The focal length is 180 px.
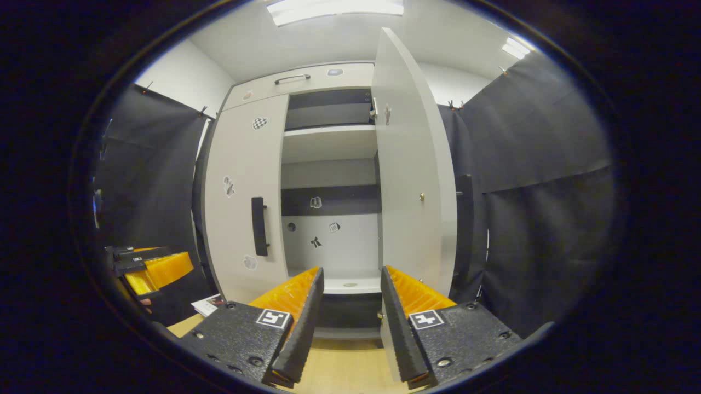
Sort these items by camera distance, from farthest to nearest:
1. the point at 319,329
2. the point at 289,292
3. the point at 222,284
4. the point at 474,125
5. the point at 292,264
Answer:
the point at 474,125
the point at 292,264
the point at 319,329
the point at 222,284
the point at 289,292

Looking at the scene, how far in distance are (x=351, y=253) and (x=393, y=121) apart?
1.941ft

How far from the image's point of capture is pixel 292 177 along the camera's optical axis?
2.266 ft

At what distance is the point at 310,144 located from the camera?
47.3 cm

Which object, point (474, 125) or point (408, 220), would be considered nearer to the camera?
point (408, 220)

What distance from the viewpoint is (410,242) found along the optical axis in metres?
0.199

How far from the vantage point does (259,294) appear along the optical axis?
1.216ft

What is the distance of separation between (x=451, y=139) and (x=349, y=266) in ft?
3.402

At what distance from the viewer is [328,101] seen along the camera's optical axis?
1.496ft

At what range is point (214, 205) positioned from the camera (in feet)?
1.210

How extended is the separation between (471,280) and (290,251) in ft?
3.774

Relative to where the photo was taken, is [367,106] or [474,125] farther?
[474,125]

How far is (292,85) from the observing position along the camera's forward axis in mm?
392

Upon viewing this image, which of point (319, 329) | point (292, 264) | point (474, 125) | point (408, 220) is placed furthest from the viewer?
point (474, 125)

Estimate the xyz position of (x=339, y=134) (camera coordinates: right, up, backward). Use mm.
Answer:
(-31, 192, -412)

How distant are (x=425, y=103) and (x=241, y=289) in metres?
0.599

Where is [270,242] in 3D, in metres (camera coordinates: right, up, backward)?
(-0.190, -0.110, -0.369)

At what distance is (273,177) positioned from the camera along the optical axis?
1.224 feet

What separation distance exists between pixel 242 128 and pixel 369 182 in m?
0.500

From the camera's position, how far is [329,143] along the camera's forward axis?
18.67 inches

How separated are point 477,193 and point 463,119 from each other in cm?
61.3

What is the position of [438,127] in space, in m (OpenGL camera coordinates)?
(0.074, 0.071, -0.124)

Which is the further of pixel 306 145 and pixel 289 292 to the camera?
pixel 306 145
